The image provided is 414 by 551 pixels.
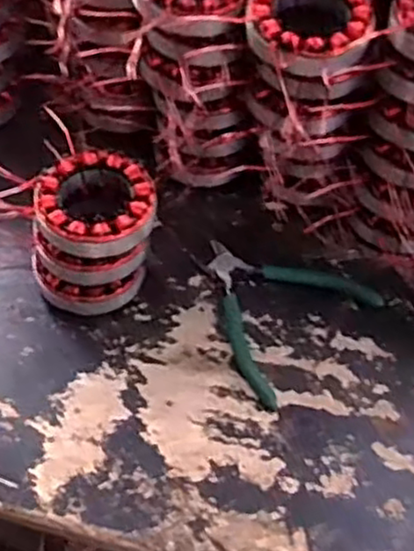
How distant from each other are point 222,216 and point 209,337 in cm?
12.4

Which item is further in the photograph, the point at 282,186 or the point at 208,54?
the point at 282,186

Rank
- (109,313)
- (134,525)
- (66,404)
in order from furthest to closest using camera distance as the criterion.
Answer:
1. (109,313)
2. (66,404)
3. (134,525)

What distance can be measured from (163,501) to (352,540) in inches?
4.94

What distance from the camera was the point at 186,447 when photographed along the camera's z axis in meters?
0.495

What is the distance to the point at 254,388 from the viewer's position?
1.704 feet

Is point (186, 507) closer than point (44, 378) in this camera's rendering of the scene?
Yes

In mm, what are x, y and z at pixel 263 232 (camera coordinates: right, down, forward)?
(48, -38, 612)

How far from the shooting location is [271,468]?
0.487m

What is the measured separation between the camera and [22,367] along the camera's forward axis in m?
0.524

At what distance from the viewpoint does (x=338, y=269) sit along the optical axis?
1.947 ft

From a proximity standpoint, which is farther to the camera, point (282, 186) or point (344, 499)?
point (282, 186)

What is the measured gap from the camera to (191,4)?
1.613ft

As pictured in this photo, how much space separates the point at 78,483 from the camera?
474mm

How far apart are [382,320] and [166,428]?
19.4cm

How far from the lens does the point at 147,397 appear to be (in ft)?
1.694

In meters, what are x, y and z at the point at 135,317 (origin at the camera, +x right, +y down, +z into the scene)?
(-0.057, 0.033, 0.558)

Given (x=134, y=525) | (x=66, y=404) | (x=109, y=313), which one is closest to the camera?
(x=134, y=525)

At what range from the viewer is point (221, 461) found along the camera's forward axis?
1.605 ft

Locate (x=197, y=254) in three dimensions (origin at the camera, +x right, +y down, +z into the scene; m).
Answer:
(-0.009, -0.018, 0.595)

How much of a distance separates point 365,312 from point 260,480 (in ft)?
0.545

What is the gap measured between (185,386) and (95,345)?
0.077 metres

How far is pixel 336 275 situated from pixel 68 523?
28.9 centimetres
